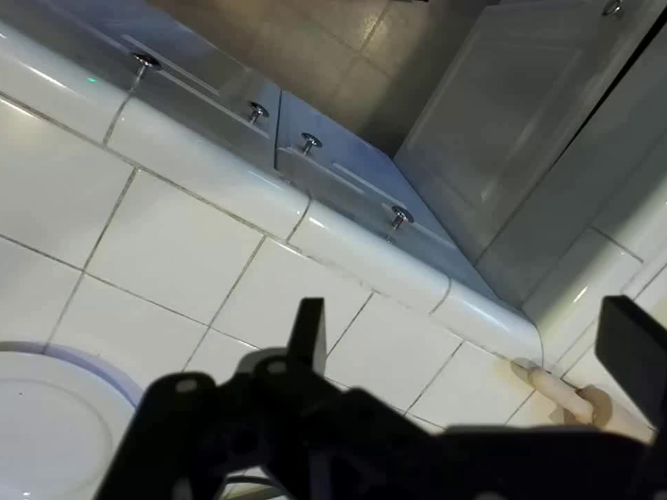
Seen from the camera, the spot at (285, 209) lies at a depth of 427mm.
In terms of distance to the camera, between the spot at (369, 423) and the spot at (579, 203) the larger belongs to the spot at (579, 203).
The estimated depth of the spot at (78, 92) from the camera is 378mm.
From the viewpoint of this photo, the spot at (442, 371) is 514mm away.
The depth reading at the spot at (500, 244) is 654mm.
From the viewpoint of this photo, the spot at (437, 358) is 507mm away.
